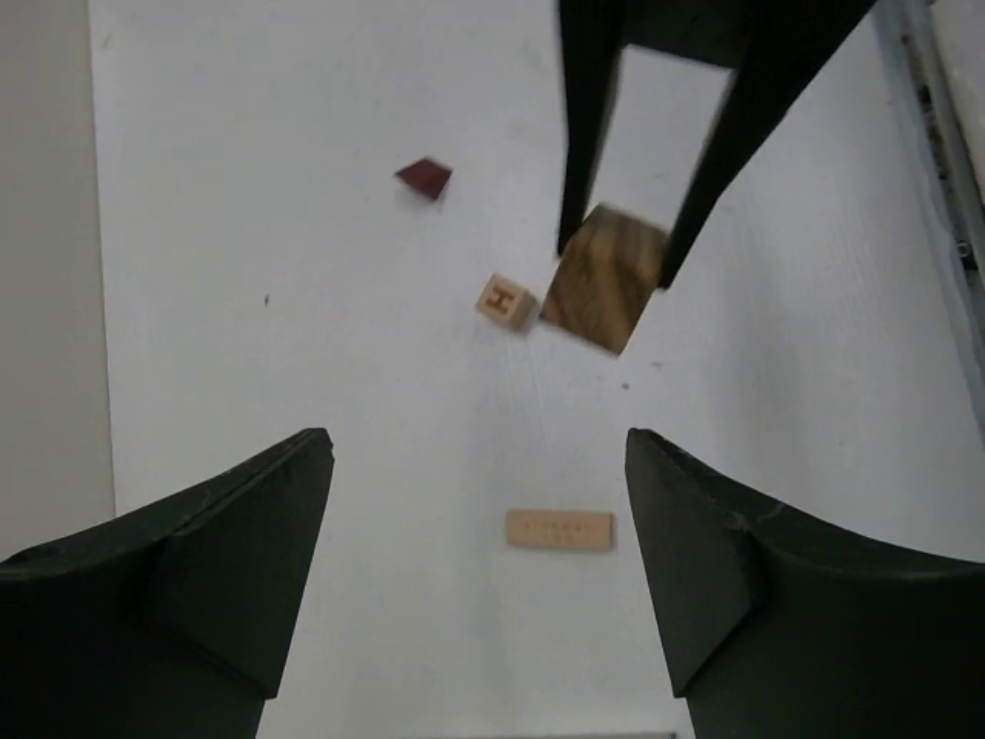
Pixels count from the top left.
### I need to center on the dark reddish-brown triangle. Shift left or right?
left

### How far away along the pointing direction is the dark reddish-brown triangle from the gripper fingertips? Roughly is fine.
14 in

